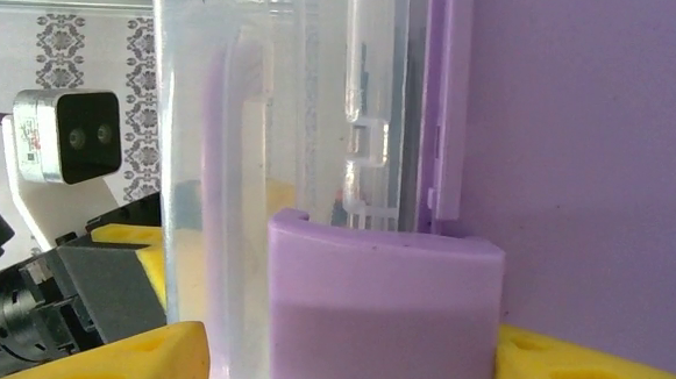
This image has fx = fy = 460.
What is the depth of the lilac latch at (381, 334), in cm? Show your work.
Actual span ≈ 4.0 cm
Edge pixels: (271, 324), (495, 345)
Span in pixels = √((495 − 271)² + (345 − 324)²) = 225 px
Distance from the camera = focal length × actual span ÷ span in pixels = 460 × 4.0 ÷ 225 = 8.2 cm
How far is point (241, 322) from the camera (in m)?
0.112
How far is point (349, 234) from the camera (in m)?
0.082
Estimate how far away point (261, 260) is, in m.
0.109
